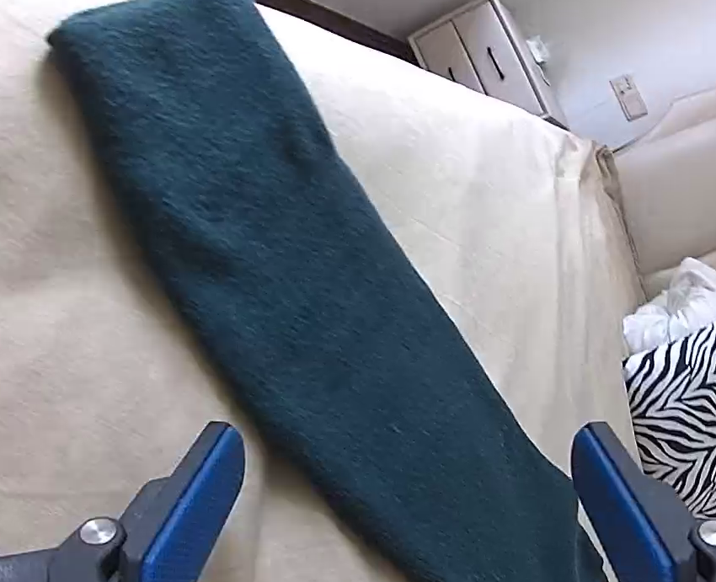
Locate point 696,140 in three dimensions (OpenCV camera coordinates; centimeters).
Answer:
(116.8, -53.2, 146.4)

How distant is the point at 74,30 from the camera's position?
0.383 ft

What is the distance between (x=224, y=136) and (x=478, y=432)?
0.17 meters

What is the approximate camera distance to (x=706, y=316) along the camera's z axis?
2.674ft

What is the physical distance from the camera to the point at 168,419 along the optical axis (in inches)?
4.93

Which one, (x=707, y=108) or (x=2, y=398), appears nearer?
(x=2, y=398)

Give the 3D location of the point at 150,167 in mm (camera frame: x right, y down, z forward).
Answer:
(-58, -34, 131)

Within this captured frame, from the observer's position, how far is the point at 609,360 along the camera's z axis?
2.133 ft

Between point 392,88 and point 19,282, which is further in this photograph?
point 392,88

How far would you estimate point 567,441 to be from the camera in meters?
0.38

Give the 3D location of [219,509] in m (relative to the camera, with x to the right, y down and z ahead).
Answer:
(-0.030, 0.046, 0.101)

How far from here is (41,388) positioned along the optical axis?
0.325 ft

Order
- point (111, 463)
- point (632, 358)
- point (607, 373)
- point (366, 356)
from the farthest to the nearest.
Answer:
point (632, 358) > point (607, 373) > point (366, 356) > point (111, 463)

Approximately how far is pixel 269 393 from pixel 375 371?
0.05 meters

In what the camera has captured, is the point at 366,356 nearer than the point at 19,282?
No

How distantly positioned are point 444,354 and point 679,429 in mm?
750

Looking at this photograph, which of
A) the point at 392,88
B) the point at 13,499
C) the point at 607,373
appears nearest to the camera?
the point at 13,499

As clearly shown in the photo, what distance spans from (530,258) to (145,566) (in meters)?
0.40

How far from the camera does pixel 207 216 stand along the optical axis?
0.14 metres

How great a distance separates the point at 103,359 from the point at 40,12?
0.11 metres

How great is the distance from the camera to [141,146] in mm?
130

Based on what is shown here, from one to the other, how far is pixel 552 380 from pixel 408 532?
0.24m

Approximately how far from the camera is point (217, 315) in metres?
0.14
